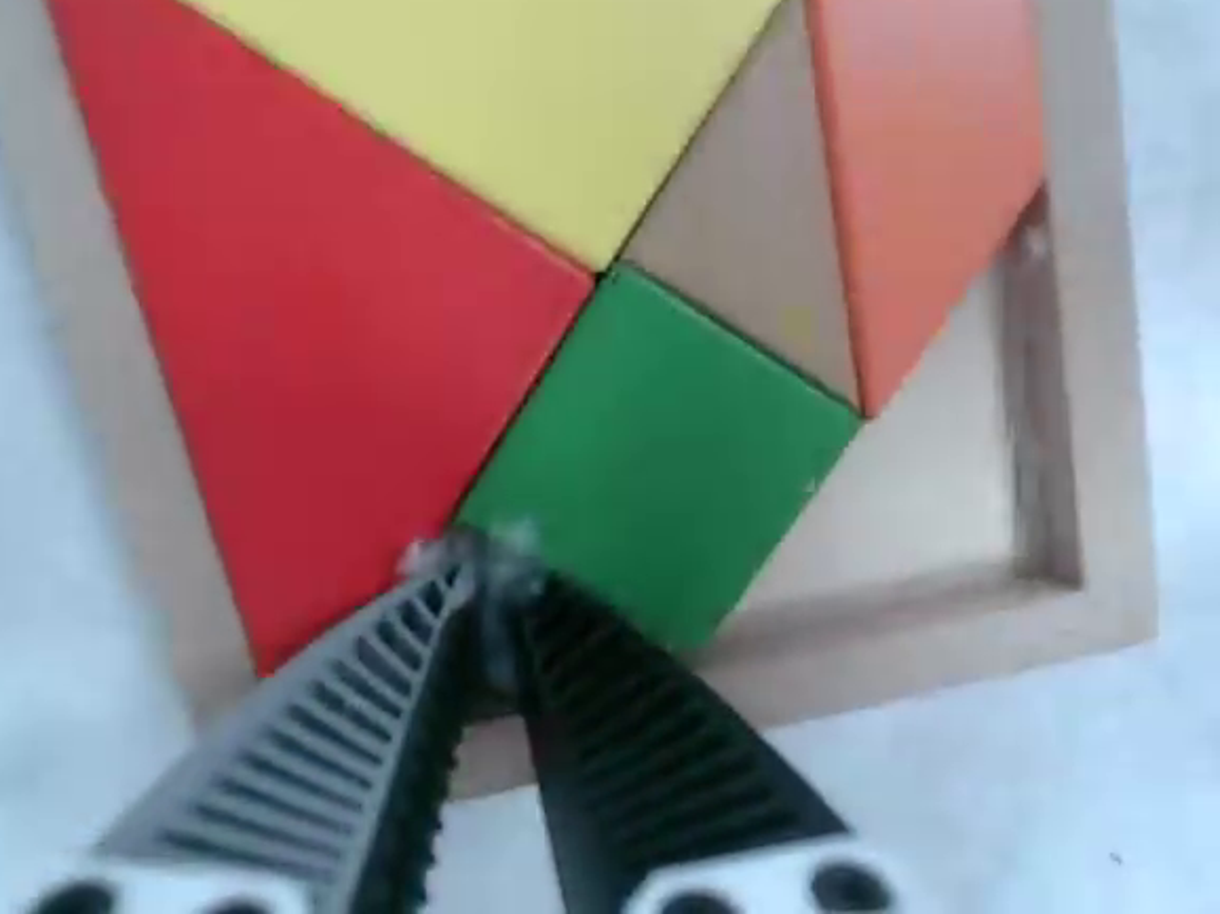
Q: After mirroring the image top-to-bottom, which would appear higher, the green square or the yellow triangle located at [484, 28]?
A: the green square
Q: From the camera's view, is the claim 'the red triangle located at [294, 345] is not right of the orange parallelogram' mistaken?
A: no
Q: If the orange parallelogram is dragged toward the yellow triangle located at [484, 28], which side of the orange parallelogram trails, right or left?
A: right
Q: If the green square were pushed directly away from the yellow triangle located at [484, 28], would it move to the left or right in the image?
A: right
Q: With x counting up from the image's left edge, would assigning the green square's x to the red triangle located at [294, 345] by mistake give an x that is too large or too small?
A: too large
